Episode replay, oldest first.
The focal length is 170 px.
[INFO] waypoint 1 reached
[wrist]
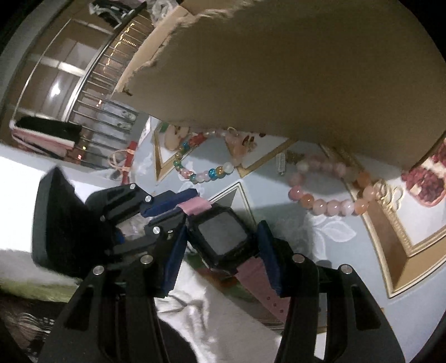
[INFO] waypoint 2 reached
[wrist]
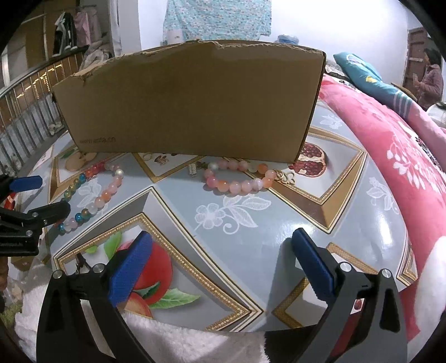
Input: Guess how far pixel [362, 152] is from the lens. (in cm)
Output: It's 15.8 centimeters away.
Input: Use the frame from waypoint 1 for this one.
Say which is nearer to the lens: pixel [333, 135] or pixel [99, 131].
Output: The nearer one is pixel [333, 135].
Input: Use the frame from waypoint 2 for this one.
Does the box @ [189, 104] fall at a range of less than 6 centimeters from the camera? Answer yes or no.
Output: no
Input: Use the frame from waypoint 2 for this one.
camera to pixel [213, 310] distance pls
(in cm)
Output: It's about 8.4 centimeters away.
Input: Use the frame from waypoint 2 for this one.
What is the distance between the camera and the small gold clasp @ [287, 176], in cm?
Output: About 15.5 centimeters.
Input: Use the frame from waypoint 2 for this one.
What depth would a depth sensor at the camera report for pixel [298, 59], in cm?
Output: The camera is 9.0 centimeters from pixel [298, 59].
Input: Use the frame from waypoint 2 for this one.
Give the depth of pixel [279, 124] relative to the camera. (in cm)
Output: I'd estimate 13.6 centimeters.
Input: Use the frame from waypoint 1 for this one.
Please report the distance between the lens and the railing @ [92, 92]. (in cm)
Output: The camera is 166.6 centimeters from the railing @ [92, 92].
